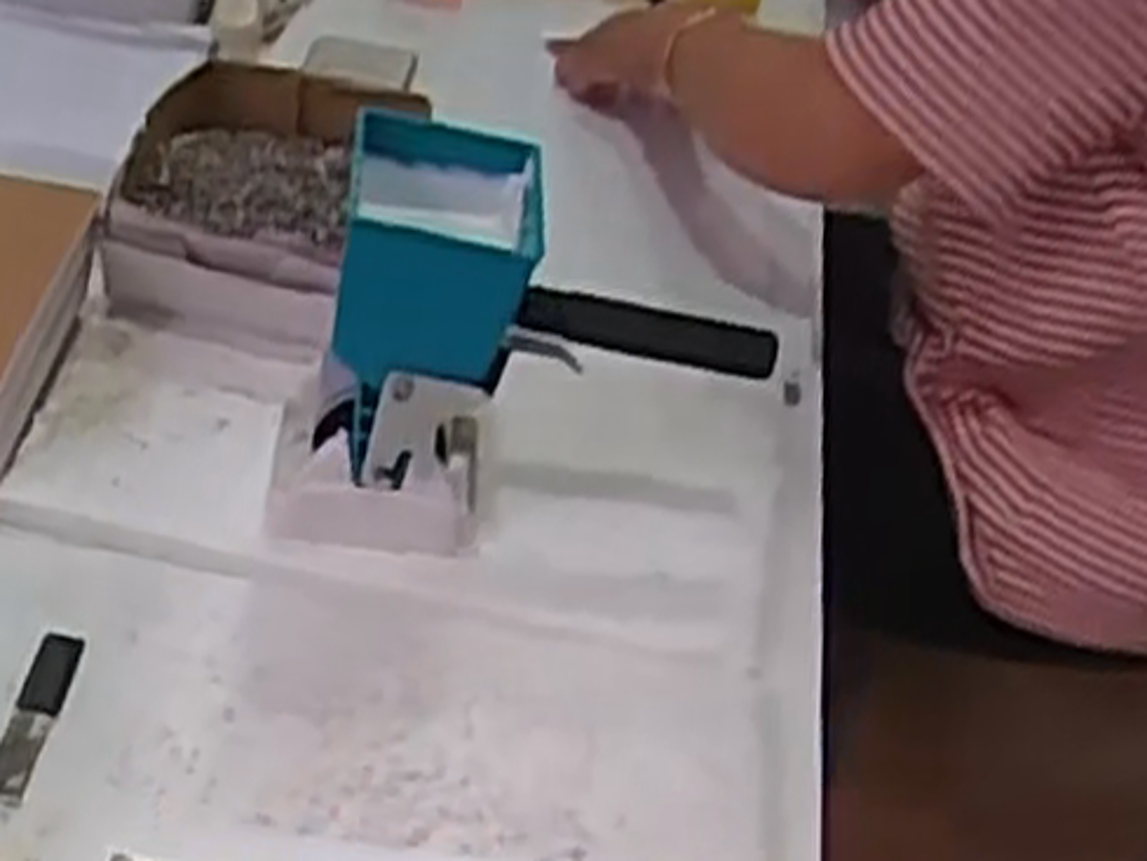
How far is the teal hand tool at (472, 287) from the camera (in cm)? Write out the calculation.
Edges: (327, 346), (778, 343)
Physical size across the view ≈ 22.8 cm
Apparent size = √((778 - 327)² + (346 - 343)²) = 451 px
Focal length ≈ 1870 px
Depth = focal length × physical size / apparent size = 1870 × 22.8 / 451 = 94.5 cm
